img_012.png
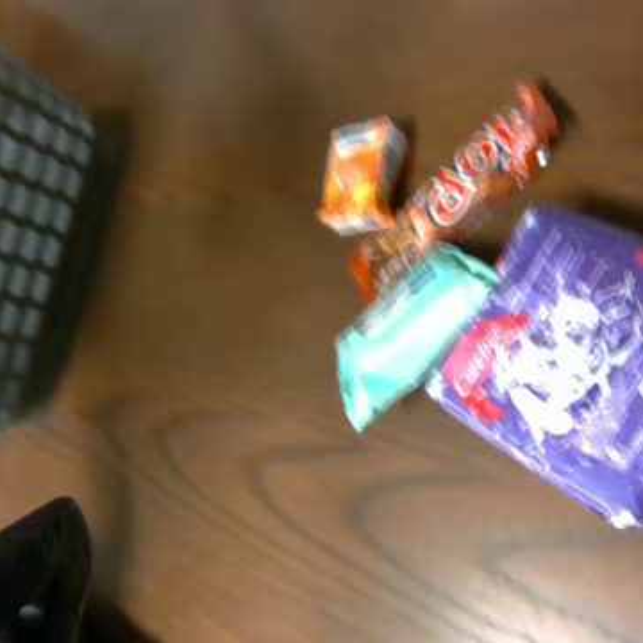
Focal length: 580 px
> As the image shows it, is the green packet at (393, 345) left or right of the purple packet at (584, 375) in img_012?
Left.
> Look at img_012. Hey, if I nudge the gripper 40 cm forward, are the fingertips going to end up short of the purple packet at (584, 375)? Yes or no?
No.
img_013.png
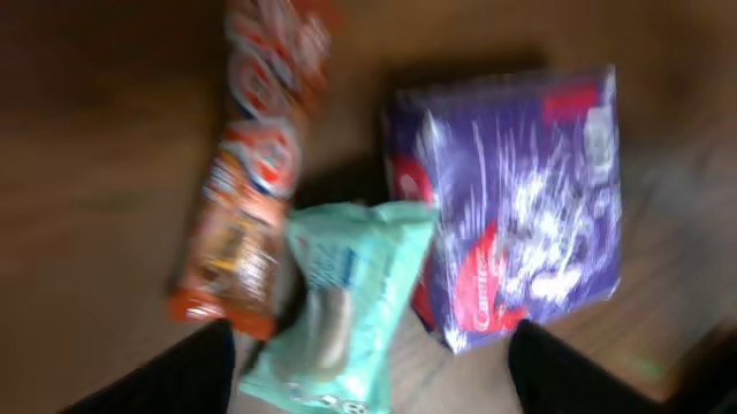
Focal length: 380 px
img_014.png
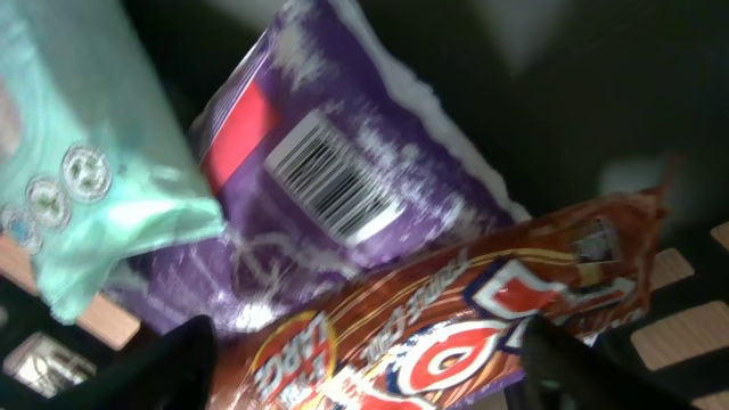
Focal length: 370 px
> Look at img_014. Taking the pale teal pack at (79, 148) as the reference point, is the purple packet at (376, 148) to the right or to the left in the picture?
Right.
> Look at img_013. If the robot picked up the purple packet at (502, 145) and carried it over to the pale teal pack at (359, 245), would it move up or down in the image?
Down.
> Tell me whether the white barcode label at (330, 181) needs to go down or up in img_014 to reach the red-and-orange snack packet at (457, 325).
Down.
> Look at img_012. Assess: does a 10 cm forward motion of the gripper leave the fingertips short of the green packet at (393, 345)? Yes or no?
Yes.
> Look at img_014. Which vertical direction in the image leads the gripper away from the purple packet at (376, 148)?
Down.
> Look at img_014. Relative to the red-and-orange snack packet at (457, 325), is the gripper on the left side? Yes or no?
Yes.
